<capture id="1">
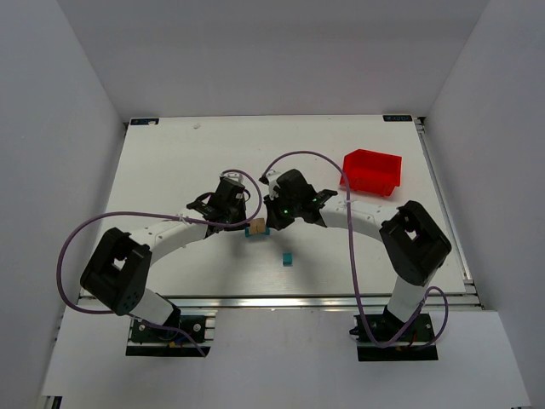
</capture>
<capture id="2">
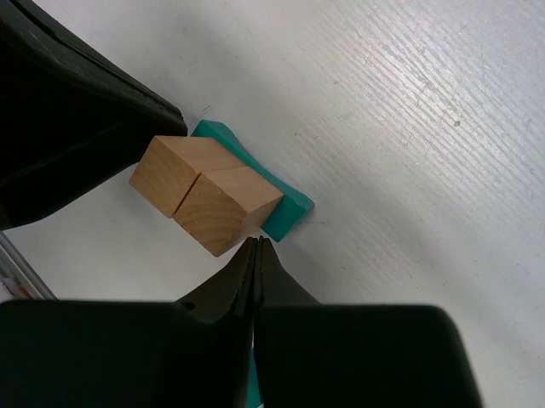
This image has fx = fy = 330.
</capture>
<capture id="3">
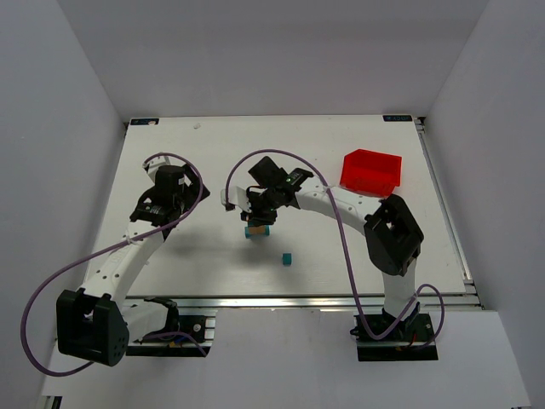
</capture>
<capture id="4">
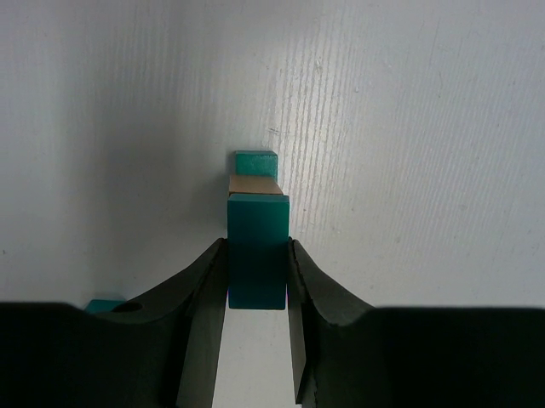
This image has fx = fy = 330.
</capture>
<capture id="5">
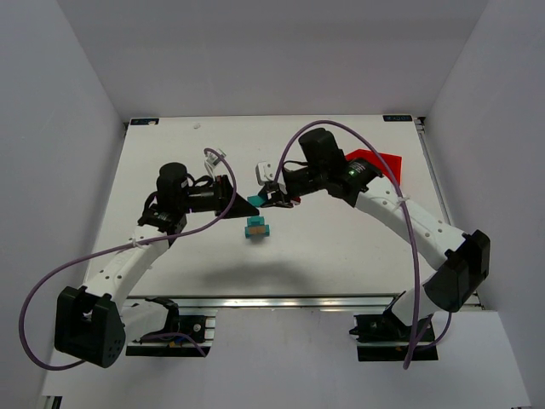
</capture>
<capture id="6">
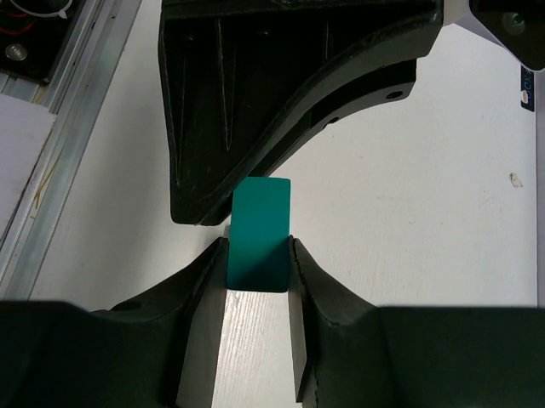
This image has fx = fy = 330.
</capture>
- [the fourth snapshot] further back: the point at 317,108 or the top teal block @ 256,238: point at 317,108
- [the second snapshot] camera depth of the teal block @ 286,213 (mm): 173
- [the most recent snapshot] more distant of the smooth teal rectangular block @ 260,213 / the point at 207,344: smooth teal rectangular block @ 260,213
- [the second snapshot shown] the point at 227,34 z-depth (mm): 192
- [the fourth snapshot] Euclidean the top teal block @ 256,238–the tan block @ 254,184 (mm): 40
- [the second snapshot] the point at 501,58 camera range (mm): 154
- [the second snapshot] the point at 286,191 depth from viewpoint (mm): 176
